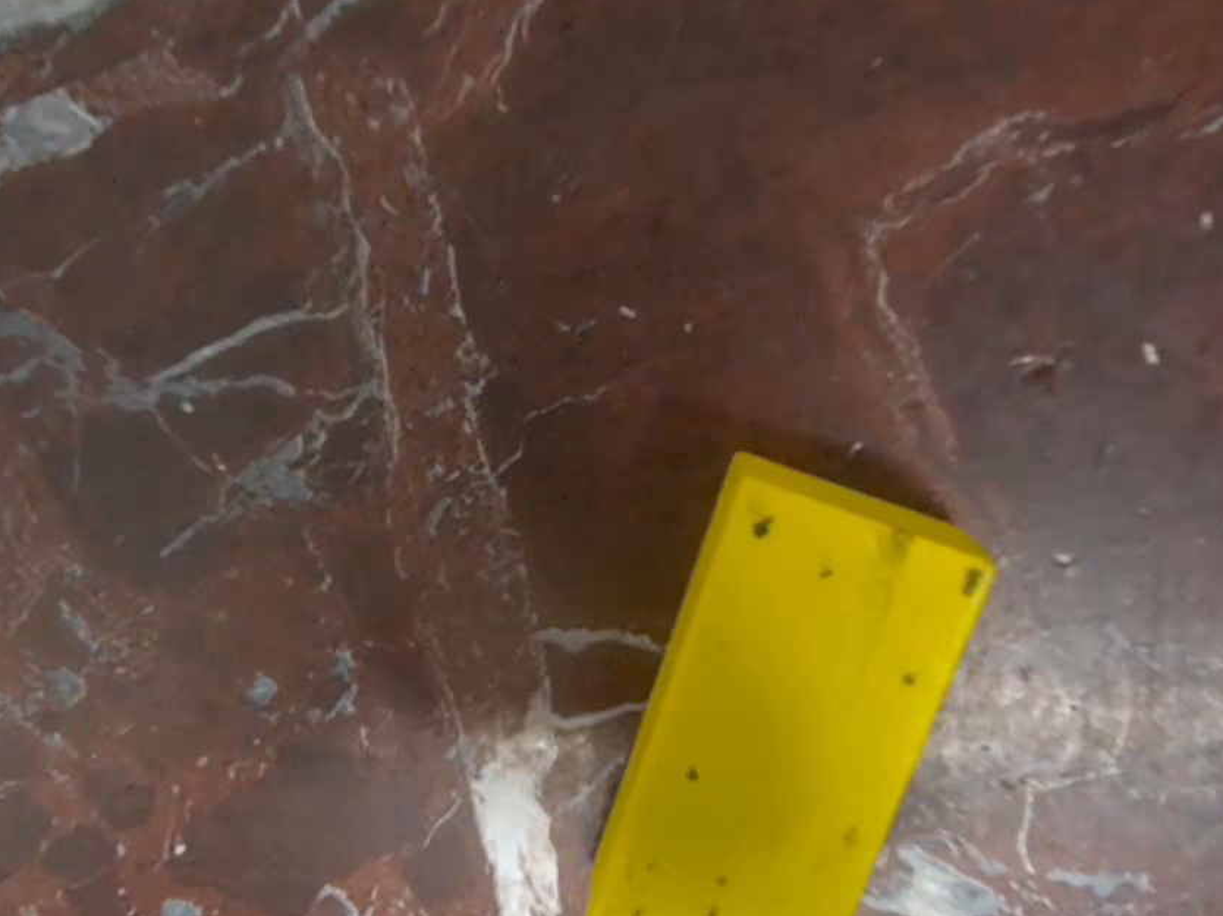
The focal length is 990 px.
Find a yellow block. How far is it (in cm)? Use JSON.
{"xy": [833, 601], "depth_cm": 11.3}
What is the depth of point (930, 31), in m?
0.115
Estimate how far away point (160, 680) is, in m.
0.143
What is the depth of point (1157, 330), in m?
0.118
